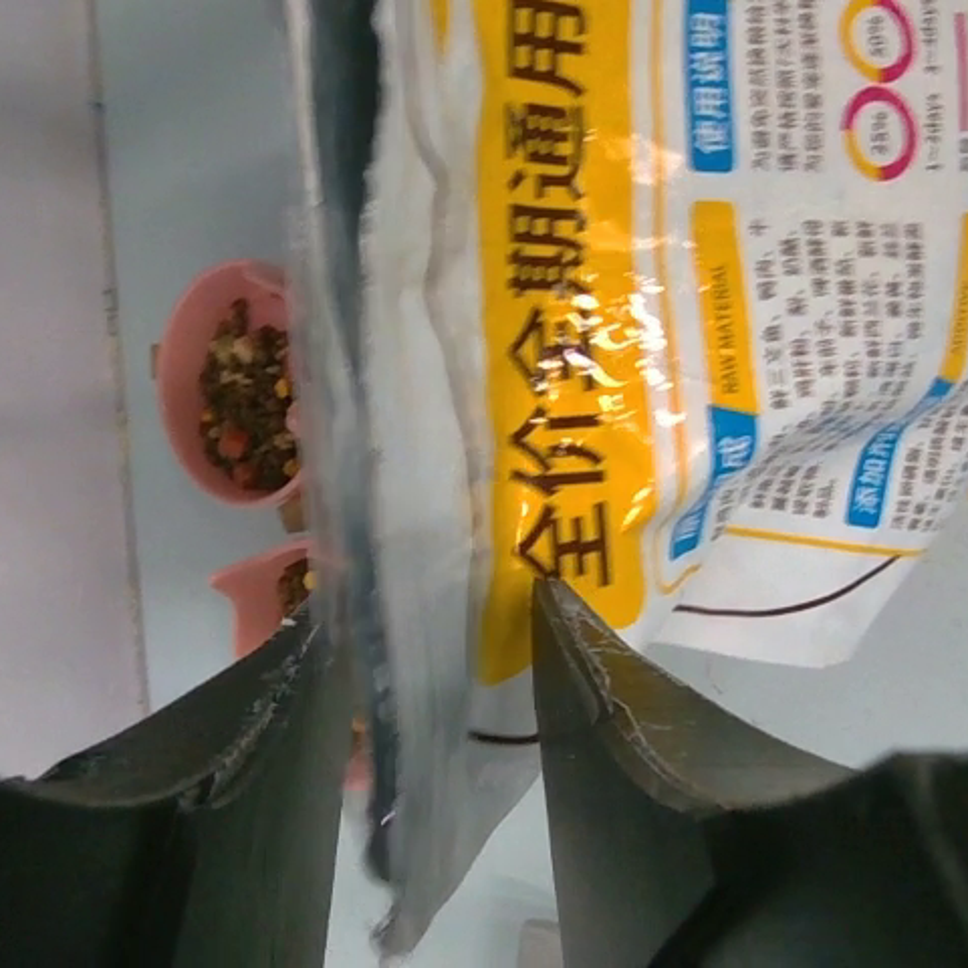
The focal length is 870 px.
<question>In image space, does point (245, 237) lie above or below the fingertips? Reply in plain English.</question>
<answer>Point (245, 237) appears above the fingertips in the picture.</answer>
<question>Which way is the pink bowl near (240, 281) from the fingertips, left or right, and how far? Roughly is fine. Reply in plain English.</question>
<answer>That's 110 millimetres to the left.</answer>
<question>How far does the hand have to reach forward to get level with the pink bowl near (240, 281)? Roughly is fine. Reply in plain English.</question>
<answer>297 millimetres more.</answer>
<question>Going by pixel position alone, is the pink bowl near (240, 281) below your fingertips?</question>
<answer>No.</answer>
